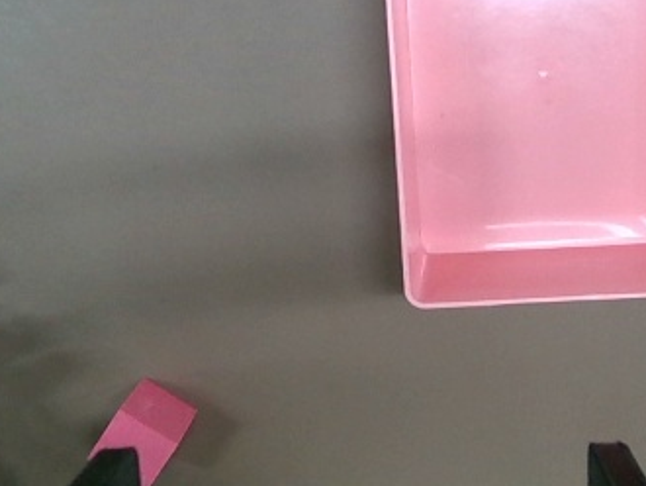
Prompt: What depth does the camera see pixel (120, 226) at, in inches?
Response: Approximately 27.6 inches.

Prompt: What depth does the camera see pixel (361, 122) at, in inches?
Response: Approximately 25.3 inches.

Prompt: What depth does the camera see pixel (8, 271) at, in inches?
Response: Approximately 28.8 inches.

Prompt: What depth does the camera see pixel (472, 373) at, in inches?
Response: Approximately 27.4 inches.

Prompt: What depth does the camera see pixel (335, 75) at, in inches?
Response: Approximately 24.9 inches.

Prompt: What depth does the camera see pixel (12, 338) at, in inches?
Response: Approximately 29.6 inches.

